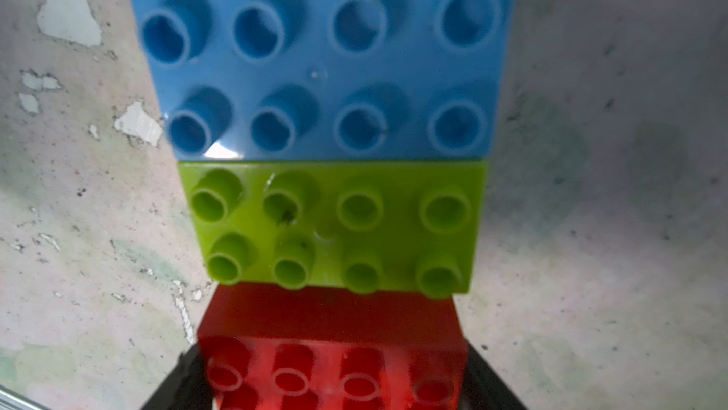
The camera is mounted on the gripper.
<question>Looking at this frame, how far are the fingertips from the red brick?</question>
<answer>1.3 centimetres.</answer>
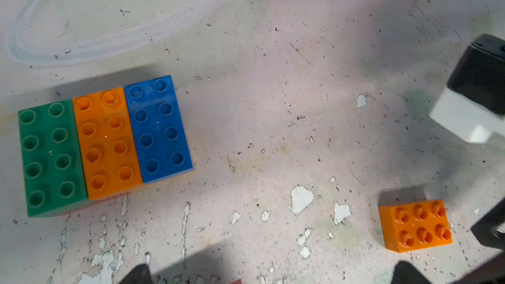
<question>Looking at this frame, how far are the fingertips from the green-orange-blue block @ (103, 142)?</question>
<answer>14.5 centimetres.</answer>
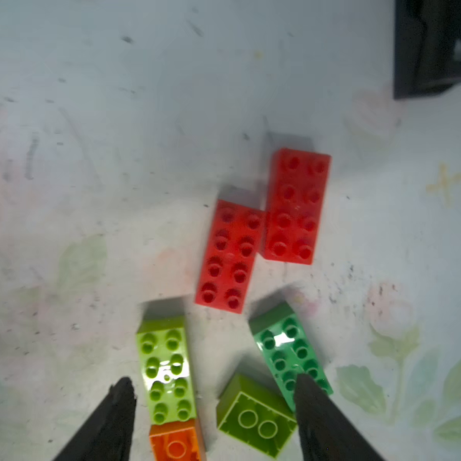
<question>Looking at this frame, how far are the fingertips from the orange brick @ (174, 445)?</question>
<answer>12.4 centimetres.</answer>
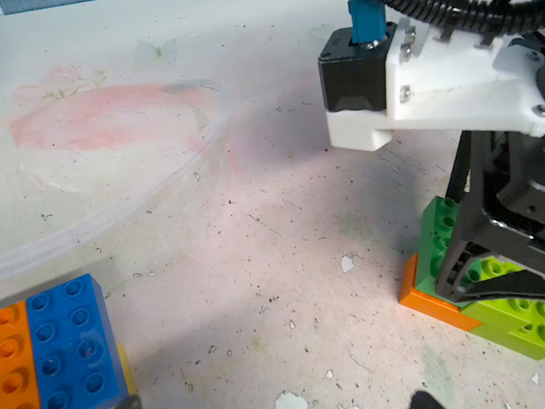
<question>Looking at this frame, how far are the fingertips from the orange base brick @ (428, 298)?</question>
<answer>15.2 centimetres.</answer>
